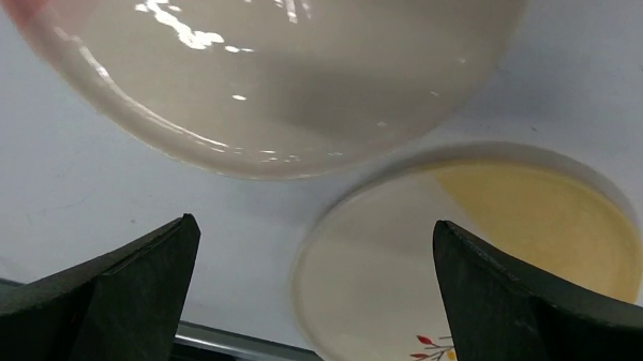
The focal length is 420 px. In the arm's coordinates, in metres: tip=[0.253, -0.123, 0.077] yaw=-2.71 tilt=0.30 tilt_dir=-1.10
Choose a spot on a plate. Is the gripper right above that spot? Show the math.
Plate: pixel (285, 46)
Spot straight below the gripper: (321, 139)
Error right in the picture ≈ -0.016 m
Error up in the picture ≈ 0.045 m
Picture right, in the arm's axes = (cos(yaw), sin(yaw)) = (cos(-2.71), sin(-2.71)) = (-0.908, -0.418)
Picture up, in the arm's axes = (-sin(yaw), cos(yaw)) = (0.418, -0.908)
Move = error right × picture right + error up × picture up = -0.016 × (-0.908, -0.418) + 0.045 × (0.418, -0.908) = (0.033, -0.034) m
Goal = tip + move = (0.253, -0.123) + (0.033, -0.034) = (0.286, -0.157) m
Distance to move = √(0.033² + (-0.034)²) = 0.047 m
Lined up (within 0.02 m)? 0.047 ≥ 0.02, so no
